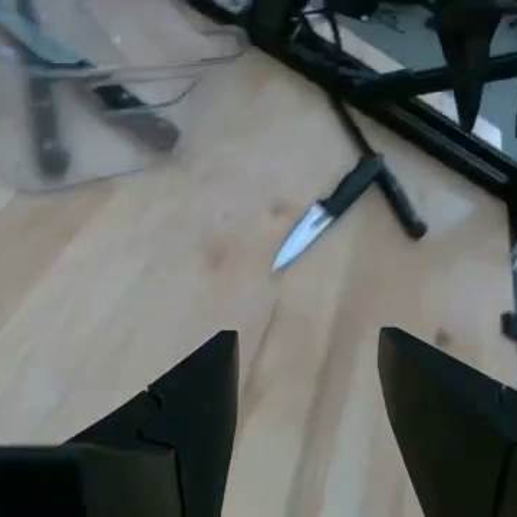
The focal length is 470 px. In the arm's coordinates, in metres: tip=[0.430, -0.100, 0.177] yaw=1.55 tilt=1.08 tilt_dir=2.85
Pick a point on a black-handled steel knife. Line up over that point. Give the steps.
Black-handled steel knife: pixel (333, 213)
Going straight down, the gripper lands at: (127, 493)
Error right in the picture ~ 0.137 m
Error up in the picture ~ 0.238 m
Picture right, in the arm's axes = (cos(yaw), sin(yaw)) = (cos(1.55), sin(1.55)) = (0.021, 1.000)
Picture up, in the arm's axes = (-sin(yaw), cos(yaw)) = (-1.000, 0.021)
Move = error right * picture right + error up * picture up = 0.137 * (0.021, 1.000) + 0.238 * (-1.000, 0.021) = (-0.235, 0.142) m
New position = tip + move = (0.430, -0.100) + (-0.235, 0.142) = (0.195, 0.042) m
Distance to move = sqrt((-0.235)**2 + 0.142**2) = 0.275 m
Lined up to begin with (within 0.02 m)? 0.275 >= 0.02, so no
